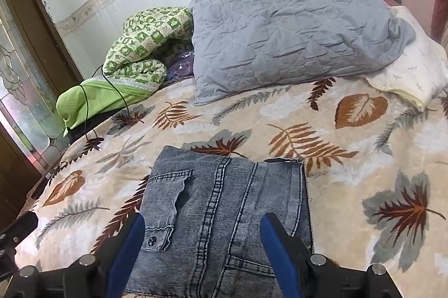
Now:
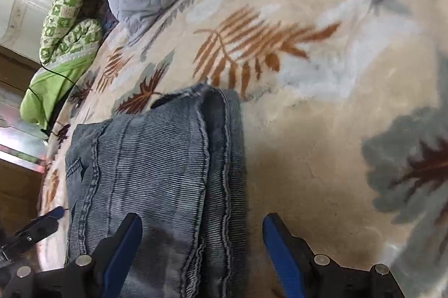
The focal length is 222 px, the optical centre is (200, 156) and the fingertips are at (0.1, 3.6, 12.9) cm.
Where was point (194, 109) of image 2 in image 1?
[297, 170]
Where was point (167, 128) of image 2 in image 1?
[277, 174]
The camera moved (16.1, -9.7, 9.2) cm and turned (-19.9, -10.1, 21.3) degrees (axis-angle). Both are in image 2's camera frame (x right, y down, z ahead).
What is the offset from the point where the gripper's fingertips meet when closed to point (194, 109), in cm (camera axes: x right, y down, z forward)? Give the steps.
In image 1: (297, 170)
Lens distortion: too large to triangulate
Depth by eye ~ 14.2 cm
Right of the camera = (x - centre x) * depth / focal length = (194 - 200) * 14.2 / 222 = -0.4 cm
Down from the camera = (y - centre y) * depth / focal length = (109 - 156) * 14.2 / 222 = -3.0 cm
Offset = (right, down, depth) - fingertips = (-0.4, -3.0, 14.2) - (0.1, 3.6, 12.9) = (-0.5, -6.6, 1.3) cm
Would the fingertips close on that exact spot? no
